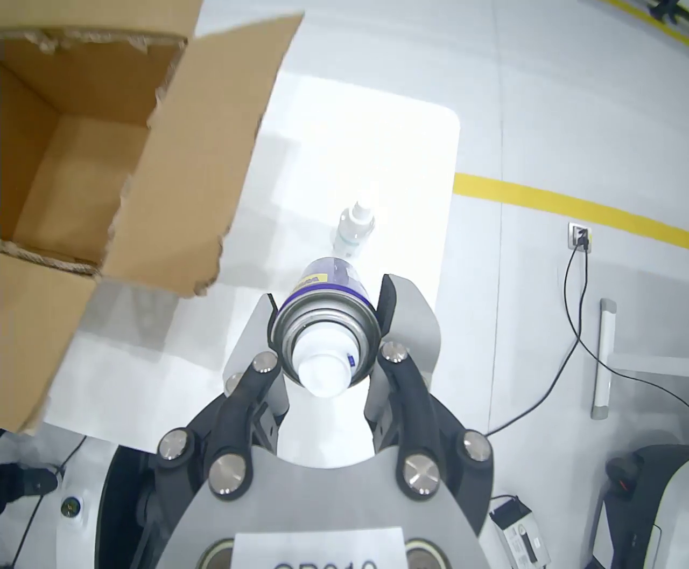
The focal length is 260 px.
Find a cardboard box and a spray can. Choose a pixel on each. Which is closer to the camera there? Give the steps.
Cardboard box: pixel (130, 125), depth: about 36.7 cm
Spray can: pixel (326, 331), depth: about 9.1 cm
Compare the depths: 9.1 < 36.7
Closer: spray can
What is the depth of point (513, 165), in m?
1.18
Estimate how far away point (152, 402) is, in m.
0.34
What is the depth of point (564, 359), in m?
0.95
